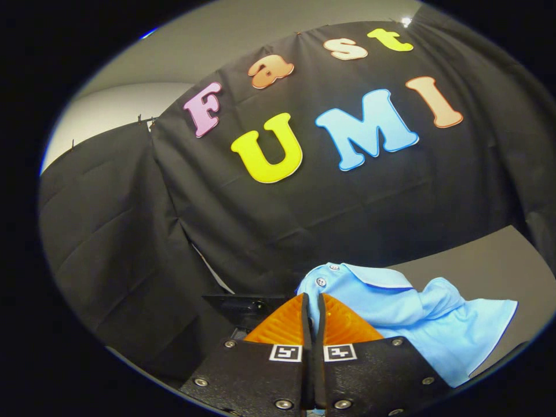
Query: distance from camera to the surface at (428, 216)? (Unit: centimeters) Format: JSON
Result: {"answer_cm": 64.4}
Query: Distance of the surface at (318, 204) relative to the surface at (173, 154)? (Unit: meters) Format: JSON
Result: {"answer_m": 0.922}
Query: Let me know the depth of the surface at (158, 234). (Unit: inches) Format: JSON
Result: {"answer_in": 34.8}
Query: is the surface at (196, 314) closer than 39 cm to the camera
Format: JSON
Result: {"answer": false}
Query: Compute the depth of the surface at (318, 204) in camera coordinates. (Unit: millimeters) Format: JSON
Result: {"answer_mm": 843}
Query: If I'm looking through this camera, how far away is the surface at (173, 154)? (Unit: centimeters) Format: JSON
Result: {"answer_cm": 99.4}
